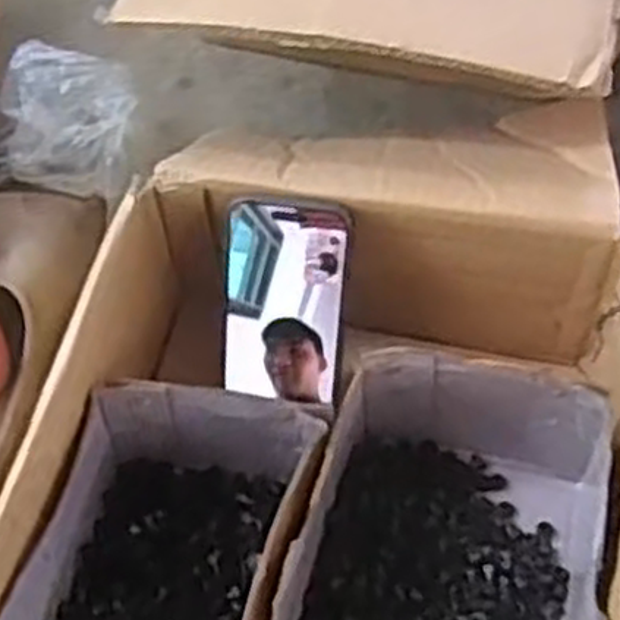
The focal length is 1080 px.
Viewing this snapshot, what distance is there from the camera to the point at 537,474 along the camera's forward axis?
0.645m

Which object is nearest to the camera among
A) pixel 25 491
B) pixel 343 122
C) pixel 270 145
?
pixel 25 491

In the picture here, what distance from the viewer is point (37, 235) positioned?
66.8 cm

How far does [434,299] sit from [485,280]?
0.119 feet

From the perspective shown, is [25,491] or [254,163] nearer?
[25,491]

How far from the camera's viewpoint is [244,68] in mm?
836

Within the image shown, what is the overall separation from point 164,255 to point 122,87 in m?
0.136

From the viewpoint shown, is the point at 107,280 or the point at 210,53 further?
the point at 210,53

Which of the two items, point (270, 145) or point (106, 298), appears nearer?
point (106, 298)

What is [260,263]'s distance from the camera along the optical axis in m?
0.614

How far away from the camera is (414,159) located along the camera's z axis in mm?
639

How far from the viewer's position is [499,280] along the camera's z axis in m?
0.630

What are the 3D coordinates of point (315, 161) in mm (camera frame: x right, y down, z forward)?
(3, -88, 640)

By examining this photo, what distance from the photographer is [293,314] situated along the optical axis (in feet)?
2.044

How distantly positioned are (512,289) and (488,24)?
6.18 inches

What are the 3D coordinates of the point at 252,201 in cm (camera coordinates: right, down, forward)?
(-3.2, -6.0, 59.9)

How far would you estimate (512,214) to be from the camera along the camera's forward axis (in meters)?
0.595

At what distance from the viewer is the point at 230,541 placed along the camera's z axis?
0.616m

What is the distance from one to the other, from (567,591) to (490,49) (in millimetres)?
308

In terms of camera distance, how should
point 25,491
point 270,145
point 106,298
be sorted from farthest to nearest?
point 270,145 > point 106,298 > point 25,491

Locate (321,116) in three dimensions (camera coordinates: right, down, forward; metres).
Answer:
(0.008, -0.141, 0.785)

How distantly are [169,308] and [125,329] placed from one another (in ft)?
0.269

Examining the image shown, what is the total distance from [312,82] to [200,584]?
400 millimetres
